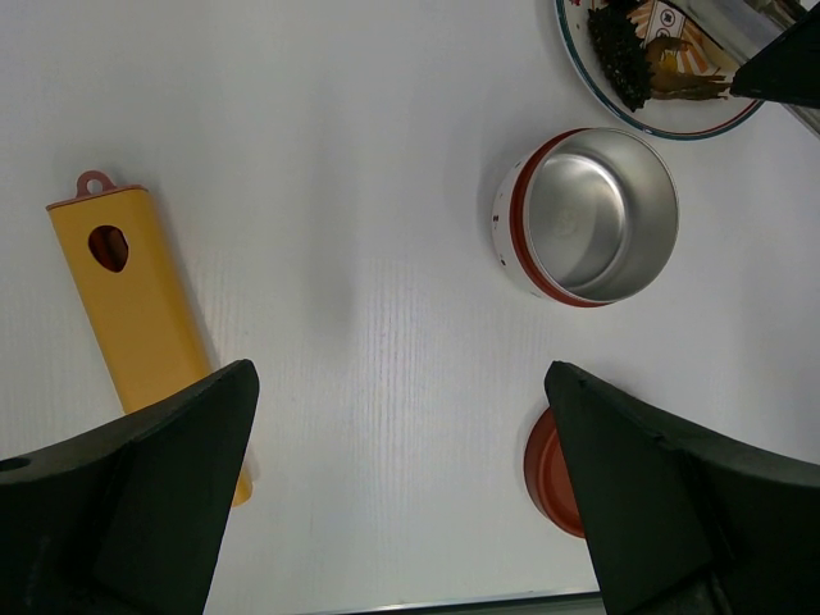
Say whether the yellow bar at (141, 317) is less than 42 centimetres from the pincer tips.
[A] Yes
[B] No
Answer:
A
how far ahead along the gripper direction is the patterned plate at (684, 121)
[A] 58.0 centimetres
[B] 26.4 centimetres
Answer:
B
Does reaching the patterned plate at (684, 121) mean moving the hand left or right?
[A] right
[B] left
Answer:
A
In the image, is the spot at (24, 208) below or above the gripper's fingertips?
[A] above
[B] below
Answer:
A
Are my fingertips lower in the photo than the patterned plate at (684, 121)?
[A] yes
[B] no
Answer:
A
